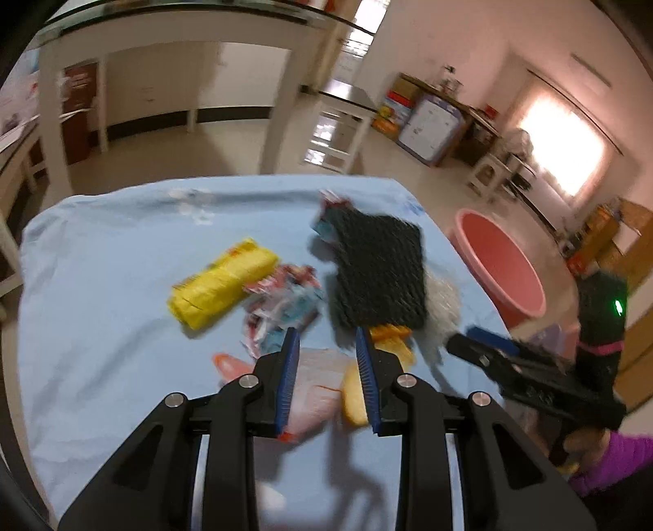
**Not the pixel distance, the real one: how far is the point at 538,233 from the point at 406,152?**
250.3 cm

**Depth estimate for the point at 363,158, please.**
169.9 cm

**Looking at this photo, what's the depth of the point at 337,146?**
169.4 cm

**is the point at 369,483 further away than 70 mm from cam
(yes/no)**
yes

